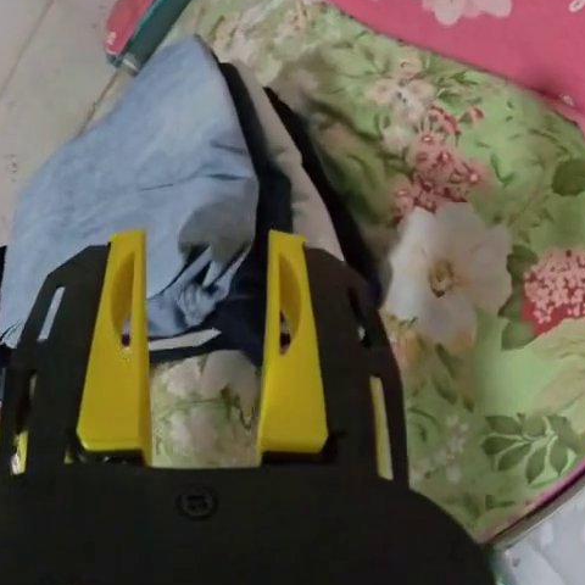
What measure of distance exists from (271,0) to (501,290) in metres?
0.51

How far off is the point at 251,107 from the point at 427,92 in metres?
0.14

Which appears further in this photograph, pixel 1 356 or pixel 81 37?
pixel 81 37

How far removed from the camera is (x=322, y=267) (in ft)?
0.34

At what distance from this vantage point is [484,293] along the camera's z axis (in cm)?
18.5

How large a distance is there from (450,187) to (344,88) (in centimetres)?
14.9

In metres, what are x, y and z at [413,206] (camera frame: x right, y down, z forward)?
(0.084, -0.055, 0.225)

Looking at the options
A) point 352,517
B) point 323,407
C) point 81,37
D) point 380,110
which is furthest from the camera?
point 81,37

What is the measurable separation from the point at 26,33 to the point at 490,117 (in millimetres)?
1195

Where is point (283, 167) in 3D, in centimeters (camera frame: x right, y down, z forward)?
(-0.4, -7.3, 19.4)

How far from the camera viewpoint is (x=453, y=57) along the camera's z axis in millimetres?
224

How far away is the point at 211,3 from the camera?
554 millimetres

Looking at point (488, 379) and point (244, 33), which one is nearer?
point (488, 379)

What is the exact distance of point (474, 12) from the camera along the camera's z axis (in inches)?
7.36

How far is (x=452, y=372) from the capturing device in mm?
190

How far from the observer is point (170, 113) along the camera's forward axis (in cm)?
19.0

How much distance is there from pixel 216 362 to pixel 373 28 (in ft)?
1.16

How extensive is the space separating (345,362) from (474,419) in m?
0.14

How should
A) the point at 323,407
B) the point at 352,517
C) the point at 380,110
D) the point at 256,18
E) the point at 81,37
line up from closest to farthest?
the point at 352,517 → the point at 323,407 → the point at 380,110 → the point at 256,18 → the point at 81,37

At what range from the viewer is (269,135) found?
0.672 feet

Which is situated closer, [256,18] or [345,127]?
[345,127]

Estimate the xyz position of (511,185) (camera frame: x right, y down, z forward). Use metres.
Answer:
(0.138, -0.058, 0.188)

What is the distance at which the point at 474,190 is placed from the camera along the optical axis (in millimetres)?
202
